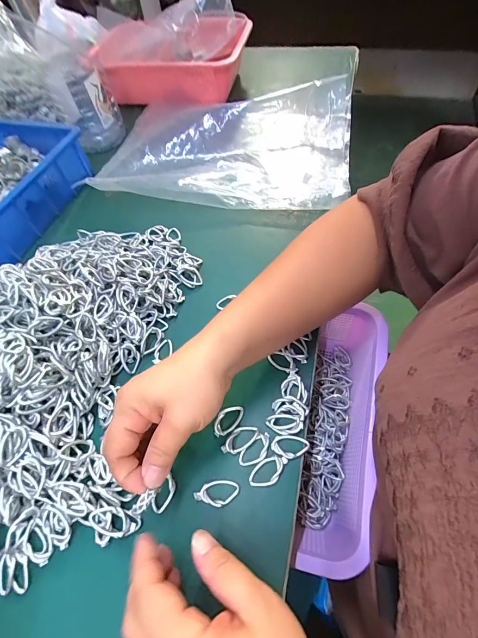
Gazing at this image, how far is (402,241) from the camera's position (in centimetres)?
24.2

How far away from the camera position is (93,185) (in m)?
0.45

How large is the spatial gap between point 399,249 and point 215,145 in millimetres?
385

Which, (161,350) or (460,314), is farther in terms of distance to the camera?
(161,350)

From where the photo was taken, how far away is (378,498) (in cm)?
26.1

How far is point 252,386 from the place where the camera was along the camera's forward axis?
0.31 metres

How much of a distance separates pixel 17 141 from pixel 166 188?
263mm

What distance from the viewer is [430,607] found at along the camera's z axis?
15.0 centimetres

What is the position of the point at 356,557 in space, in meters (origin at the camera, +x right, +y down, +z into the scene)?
(0.098, 0.200, 0.260)

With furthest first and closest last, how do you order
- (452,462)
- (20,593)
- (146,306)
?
1. (146,306)
2. (20,593)
3. (452,462)

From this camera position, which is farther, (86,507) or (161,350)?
(161,350)

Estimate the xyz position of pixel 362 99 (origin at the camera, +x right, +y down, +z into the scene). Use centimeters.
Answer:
(74.0, -131.6, 186.6)

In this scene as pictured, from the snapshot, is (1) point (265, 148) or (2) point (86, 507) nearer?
(2) point (86, 507)

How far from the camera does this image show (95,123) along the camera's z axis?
52.8cm

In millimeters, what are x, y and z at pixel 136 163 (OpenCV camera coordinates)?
(-166, -250, 502)

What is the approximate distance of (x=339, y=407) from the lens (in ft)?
1.22

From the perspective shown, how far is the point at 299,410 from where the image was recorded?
0.28m

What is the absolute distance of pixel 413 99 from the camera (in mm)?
2074

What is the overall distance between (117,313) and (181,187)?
0.716 feet

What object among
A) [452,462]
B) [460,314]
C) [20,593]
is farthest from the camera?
[20,593]

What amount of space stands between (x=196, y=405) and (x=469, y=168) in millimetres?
244

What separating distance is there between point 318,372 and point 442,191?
239 millimetres

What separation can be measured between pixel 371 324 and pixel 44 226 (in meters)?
0.46
